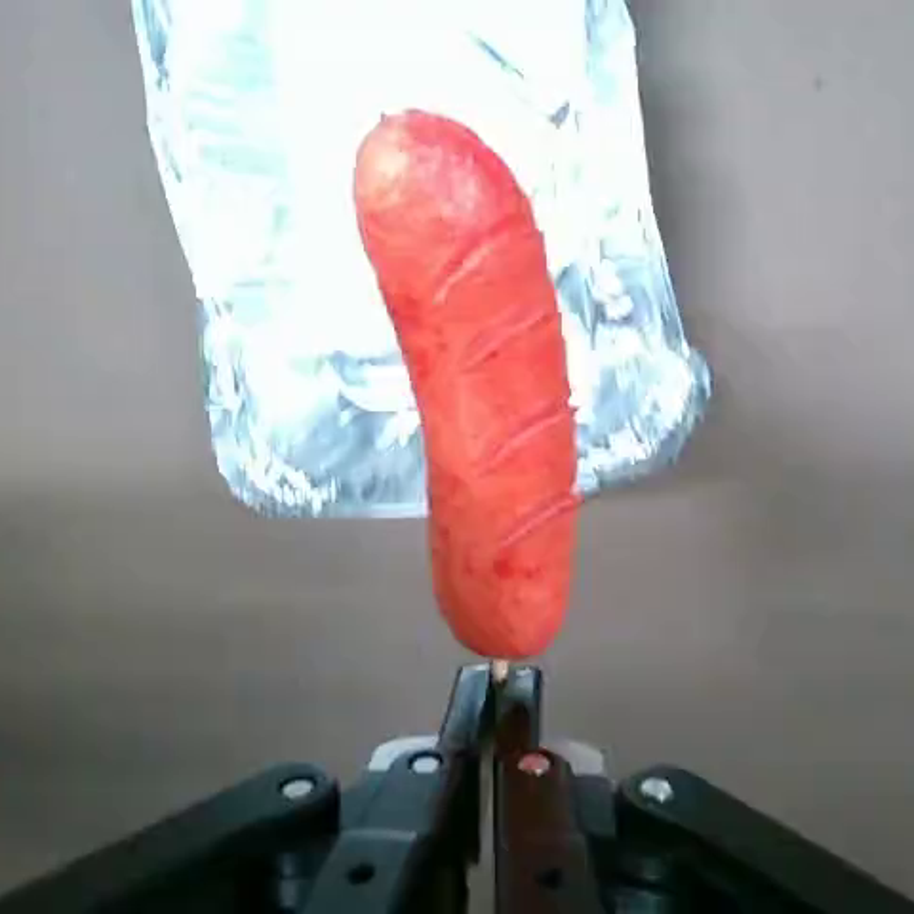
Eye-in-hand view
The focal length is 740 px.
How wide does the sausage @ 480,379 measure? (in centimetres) about 2.4 centimetres
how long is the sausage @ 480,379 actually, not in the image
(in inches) about 3.5 inches
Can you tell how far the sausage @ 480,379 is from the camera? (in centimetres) about 11.2 centimetres
